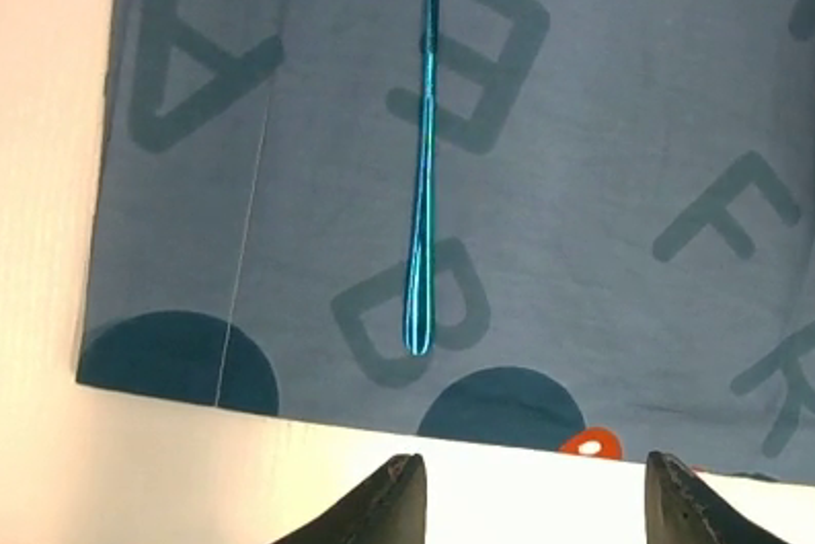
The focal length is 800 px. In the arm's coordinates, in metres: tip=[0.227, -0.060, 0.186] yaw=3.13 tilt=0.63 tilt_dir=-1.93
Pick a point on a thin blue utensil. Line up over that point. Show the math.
Thin blue utensil: pixel (419, 292)
Spot straight below the gripper: (429, 296)
Gap right in the picture: about -0.004 m
Gap up in the picture: about 0.002 m
Picture right, in the arm's axes = (cos(yaw), sin(yaw)) = (cos(3.13), sin(3.13)) = (-1.000, 0.012)
Picture up, in the arm's axes = (-sin(yaw), cos(yaw)) = (-0.012, -1.000)
Move = gap right * picture right + gap up * picture up = -0.004 * (-1.000, 0.012) + 0.002 * (-0.012, -1.000) = (0.004, -0.002) m
Goal = tip + move = (0.227, -0.060) + (0.004, -0.002) = (0.231, -0.062) m
Length of the move = sqrt(0.004^2 + (-0.002)^2) = 0.004 m
Lined up already (within 0.02 m)? 0.004 < 0.02, so yes
